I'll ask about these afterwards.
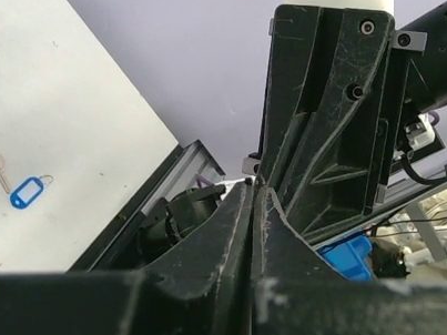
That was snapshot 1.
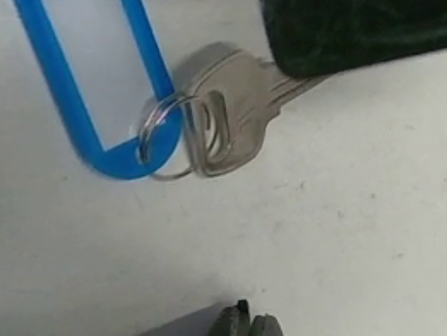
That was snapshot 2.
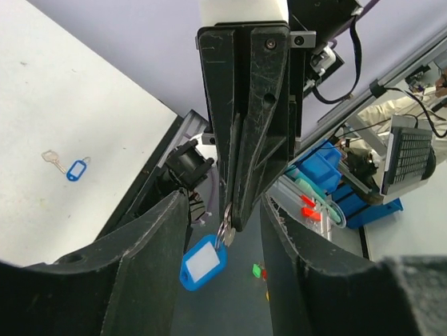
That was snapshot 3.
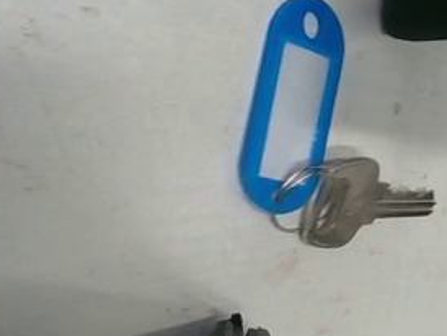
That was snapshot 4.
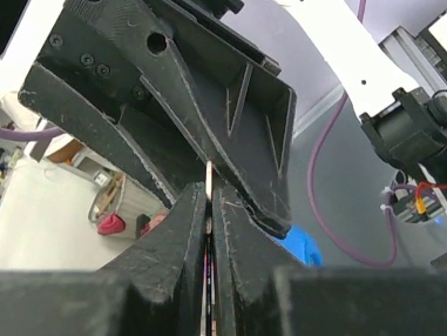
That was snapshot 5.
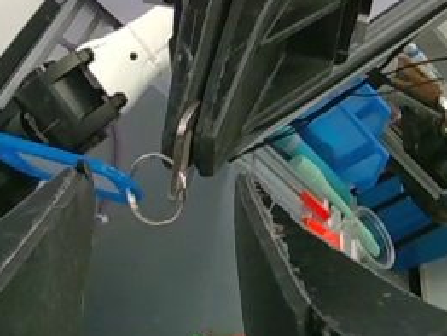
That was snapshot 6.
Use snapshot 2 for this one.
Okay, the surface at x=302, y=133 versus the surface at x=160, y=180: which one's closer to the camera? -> The surface at x=160, y=180
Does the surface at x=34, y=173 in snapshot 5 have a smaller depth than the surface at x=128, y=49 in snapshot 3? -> No
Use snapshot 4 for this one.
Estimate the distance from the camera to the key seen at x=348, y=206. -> 16.1 cm
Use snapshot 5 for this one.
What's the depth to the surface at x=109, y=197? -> 273.3 cm
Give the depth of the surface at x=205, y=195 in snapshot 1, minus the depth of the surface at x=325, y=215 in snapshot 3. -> -48.2 cm
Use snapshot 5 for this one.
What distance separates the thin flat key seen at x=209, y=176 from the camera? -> 15.5 cm
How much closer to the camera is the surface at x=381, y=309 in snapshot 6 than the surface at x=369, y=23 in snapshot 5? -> 68.6 cm
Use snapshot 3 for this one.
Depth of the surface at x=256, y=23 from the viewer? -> 19.3 cm
